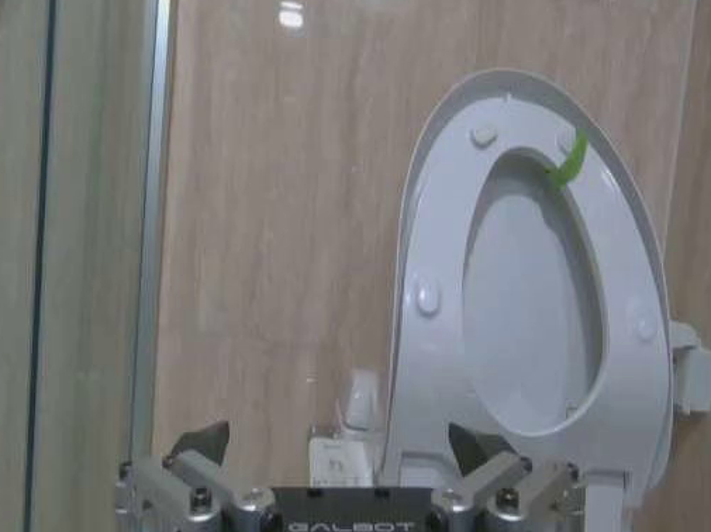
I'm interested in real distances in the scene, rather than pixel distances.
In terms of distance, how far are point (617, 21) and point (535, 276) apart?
54.6 cm

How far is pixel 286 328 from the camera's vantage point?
91.3 centimetres

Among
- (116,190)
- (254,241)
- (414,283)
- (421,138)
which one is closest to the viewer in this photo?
(414,283)

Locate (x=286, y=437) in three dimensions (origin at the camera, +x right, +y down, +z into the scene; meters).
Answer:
(-0.146, 0.264, 0.922)

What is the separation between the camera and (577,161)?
2.213 feet

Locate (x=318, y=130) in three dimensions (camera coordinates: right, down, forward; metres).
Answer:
(-0.077, -0.202, 0.909)

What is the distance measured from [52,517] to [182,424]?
0.917 feet

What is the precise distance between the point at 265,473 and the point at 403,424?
43.8 centimetres

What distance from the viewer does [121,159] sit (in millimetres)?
759

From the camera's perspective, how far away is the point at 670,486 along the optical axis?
92.5 centimetres

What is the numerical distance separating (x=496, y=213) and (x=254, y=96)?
1.615ft

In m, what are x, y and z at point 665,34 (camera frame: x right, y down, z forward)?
(0.634, -0.357, 0.996)

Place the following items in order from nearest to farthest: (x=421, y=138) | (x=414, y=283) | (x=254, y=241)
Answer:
1. (x=414, y=283)
2. (x=421, y=138)
3. (x=254, y=241)

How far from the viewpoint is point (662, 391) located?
24.68 inches

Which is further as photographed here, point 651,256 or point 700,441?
point 700,441

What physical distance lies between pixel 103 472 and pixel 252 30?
0.68 m

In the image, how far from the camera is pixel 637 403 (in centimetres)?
62.1

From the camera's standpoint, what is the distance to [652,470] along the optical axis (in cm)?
63.1

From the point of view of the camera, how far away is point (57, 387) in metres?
0.60

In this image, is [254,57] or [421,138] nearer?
[421,138]

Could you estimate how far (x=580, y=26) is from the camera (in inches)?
38.36

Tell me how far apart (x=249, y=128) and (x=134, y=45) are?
22.8cm
